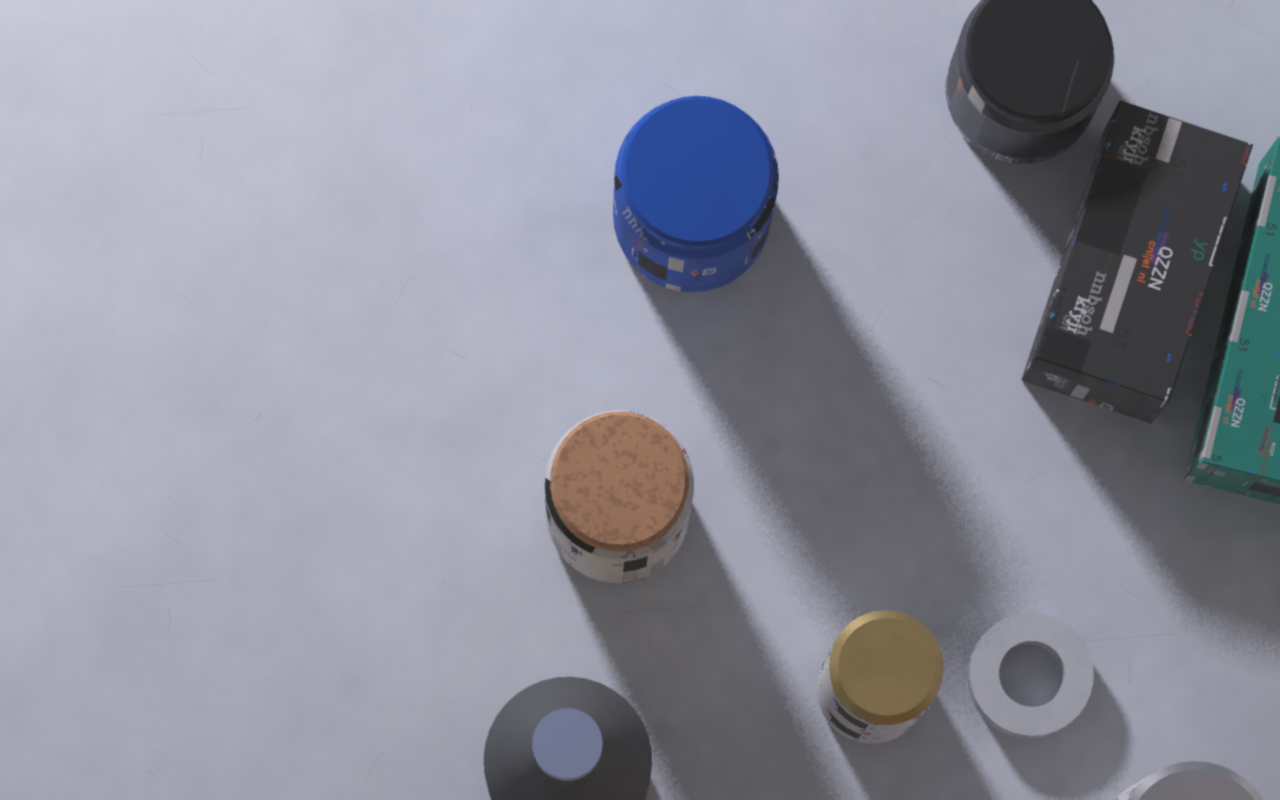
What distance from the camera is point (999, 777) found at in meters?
2.551

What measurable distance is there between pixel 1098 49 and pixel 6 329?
550 millimetres

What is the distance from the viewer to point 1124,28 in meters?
2.601

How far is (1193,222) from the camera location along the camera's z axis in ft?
8.231

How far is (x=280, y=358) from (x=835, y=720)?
0.327 meters

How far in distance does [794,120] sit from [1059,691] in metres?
0.310

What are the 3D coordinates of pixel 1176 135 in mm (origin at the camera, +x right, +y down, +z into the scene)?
(257, -126, 2514)

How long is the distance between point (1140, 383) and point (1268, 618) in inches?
5.84

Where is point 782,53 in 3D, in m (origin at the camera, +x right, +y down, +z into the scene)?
(0.070, -0.171, 2.598)

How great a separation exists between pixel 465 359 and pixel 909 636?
28.8 cm

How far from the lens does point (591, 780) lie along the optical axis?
7.585 ft

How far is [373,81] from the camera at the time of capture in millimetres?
2593

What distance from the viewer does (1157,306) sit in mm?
2503

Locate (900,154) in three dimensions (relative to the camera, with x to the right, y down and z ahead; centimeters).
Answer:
(12.8, -12.1, 259.2)

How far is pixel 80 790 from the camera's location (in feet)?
8.350

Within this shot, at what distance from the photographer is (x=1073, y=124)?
250.7 centimetres

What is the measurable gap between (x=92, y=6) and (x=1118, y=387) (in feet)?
1.774

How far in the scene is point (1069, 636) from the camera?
2.542 meters
